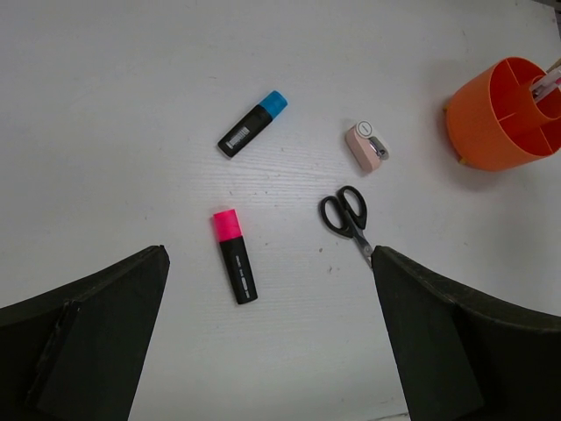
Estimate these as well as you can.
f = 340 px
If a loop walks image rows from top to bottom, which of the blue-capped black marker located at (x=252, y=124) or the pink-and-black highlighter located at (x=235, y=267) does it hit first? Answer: the blue-capped black marker
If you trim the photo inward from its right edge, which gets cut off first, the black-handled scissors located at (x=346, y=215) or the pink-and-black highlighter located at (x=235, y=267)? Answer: the black-handled scissors
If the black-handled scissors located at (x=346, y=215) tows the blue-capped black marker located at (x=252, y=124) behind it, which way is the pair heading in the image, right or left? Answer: right
